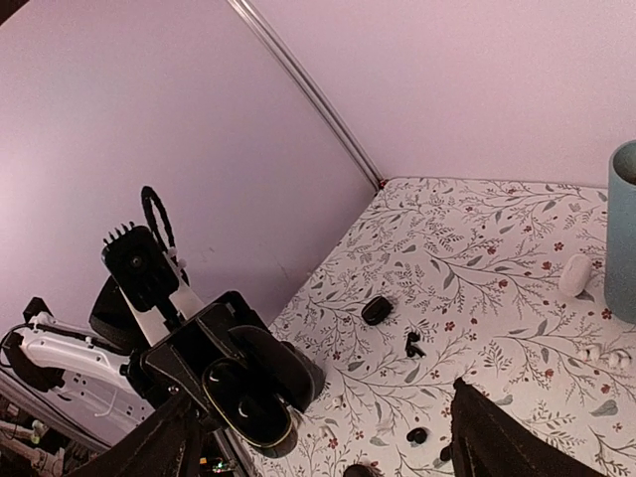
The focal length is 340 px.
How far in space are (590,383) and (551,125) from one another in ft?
1.27

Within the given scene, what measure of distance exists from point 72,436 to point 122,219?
570 mm

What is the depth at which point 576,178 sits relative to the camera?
46.7cm

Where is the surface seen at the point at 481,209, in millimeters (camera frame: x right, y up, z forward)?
(310, 52, 598)

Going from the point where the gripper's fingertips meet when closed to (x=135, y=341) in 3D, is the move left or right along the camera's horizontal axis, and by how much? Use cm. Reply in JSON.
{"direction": "left", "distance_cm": 16.0}

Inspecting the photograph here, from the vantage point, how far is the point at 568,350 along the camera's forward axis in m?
0.33

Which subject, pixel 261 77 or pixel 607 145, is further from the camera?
pixel 261 77

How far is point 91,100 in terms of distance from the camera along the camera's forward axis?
547 mm

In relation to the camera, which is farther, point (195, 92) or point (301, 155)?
point (301, 155)

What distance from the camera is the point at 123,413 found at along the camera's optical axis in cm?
43.0

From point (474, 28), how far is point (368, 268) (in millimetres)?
491

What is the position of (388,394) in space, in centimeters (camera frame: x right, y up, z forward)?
(10.1, -23.2, 45.7)

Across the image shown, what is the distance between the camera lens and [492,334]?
0.42m

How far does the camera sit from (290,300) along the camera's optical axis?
0.86m

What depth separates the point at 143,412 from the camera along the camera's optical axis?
45.9 cm

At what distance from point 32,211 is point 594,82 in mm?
989

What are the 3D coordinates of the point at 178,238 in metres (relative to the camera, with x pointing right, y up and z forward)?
(-0.303, -0.004, 0.689)

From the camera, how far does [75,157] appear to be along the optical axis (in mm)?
549

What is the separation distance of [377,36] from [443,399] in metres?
0.61

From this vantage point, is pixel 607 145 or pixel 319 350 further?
pixel 319 350

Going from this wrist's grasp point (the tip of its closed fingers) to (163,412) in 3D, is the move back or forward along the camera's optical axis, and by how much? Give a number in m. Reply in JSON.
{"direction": "back", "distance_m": 0.017}

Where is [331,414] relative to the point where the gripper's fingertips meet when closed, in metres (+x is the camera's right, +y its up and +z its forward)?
(0.018, -0.230, 0.394)

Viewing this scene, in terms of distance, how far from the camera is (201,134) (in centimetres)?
68.5

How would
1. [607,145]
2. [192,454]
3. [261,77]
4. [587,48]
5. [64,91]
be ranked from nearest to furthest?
[192,454] < [587,48] < [607,145] < [64,91] < [261,77]

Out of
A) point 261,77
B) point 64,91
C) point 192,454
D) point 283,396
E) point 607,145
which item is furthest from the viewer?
point 261,77

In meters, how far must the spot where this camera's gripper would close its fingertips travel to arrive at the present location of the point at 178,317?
0.16

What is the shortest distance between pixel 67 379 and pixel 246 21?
2.665ft
